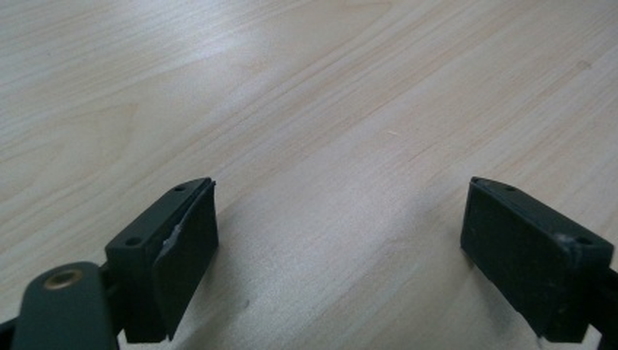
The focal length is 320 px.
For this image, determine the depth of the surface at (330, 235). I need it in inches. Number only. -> 4.3
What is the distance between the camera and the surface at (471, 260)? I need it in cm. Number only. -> 10.7
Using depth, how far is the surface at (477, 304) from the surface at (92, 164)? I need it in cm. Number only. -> 14.7
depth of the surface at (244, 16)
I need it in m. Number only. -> 0.161
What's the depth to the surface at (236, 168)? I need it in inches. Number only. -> 4.8
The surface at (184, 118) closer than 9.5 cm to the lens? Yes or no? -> No
